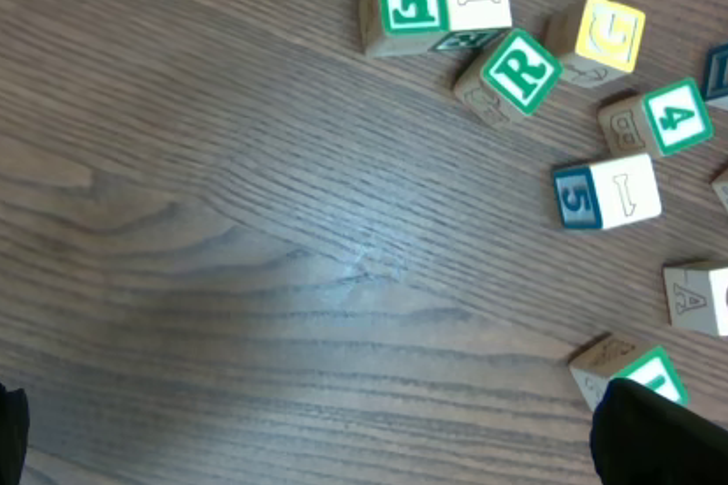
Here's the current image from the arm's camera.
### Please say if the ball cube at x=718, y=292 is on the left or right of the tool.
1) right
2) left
1

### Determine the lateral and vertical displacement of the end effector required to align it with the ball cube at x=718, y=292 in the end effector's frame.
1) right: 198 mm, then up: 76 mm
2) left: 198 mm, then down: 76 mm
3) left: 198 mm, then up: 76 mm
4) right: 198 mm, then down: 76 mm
4

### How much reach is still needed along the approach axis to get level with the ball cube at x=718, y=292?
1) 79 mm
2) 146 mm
2

